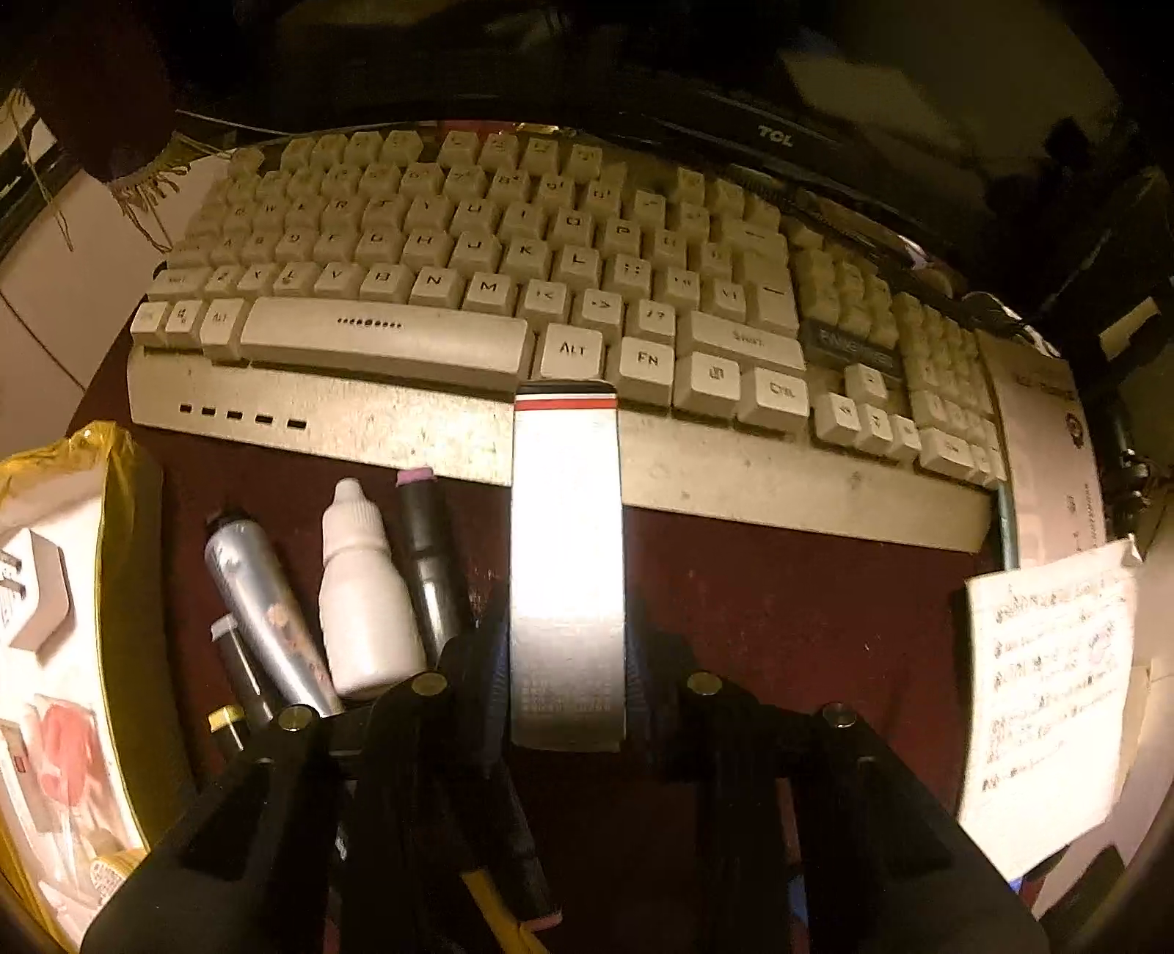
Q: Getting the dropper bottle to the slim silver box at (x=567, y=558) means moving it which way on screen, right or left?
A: Right.
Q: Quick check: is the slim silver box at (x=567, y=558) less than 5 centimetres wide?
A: Yes.
